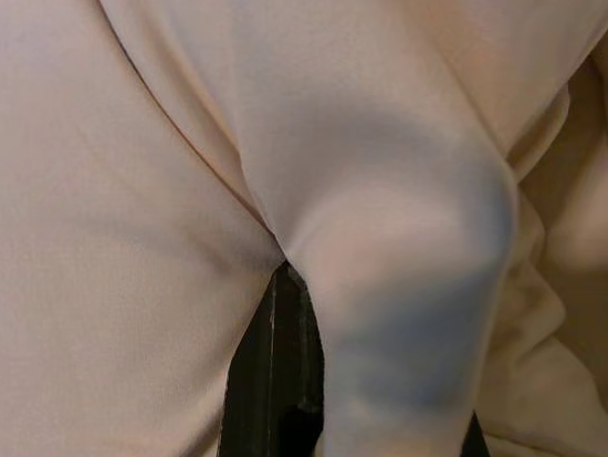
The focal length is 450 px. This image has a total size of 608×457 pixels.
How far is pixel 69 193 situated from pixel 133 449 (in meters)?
0.056

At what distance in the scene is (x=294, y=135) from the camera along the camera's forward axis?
66 mm

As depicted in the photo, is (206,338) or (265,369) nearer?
(265,369)

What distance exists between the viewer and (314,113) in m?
0.063

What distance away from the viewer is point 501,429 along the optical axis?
0.105 metres

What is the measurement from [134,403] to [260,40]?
0.253ft

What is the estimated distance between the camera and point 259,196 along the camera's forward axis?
0.081 m

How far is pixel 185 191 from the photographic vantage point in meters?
0.093

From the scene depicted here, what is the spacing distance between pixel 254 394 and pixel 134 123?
6.0 centimetres

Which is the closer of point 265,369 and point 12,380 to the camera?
point 265,369

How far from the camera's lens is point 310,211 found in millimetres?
72

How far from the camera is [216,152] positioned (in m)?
0.088

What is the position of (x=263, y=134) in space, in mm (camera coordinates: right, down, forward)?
(-6, -15, 69)

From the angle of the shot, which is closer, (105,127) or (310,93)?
(310,93)

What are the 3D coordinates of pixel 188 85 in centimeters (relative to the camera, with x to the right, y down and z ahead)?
(-2.2, -2.7, 8.3)

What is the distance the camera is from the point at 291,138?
67 mm

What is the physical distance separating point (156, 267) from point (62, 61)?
0.159 ft

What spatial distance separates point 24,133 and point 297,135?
6.8 centimetres

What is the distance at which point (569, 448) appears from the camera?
10.2 cm

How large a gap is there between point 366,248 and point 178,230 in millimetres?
46

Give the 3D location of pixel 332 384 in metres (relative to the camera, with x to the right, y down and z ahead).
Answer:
(0.004, 0.023, 0.067)
